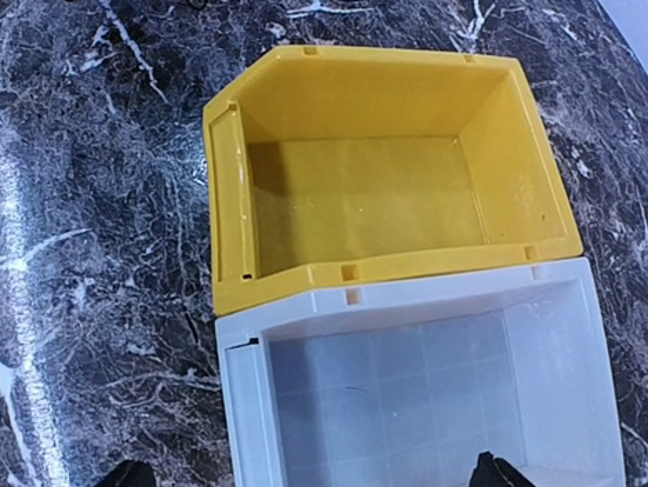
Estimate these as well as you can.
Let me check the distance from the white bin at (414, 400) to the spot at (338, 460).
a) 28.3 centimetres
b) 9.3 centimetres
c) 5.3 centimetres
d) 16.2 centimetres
c)
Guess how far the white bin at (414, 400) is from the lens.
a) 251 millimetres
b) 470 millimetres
a)
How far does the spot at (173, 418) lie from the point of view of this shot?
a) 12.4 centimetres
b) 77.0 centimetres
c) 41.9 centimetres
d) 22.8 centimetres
d)
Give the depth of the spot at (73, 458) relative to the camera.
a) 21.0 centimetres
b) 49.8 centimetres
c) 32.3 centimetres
a)
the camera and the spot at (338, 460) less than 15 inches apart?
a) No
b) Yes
b)
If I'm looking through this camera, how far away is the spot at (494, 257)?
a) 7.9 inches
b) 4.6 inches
a)
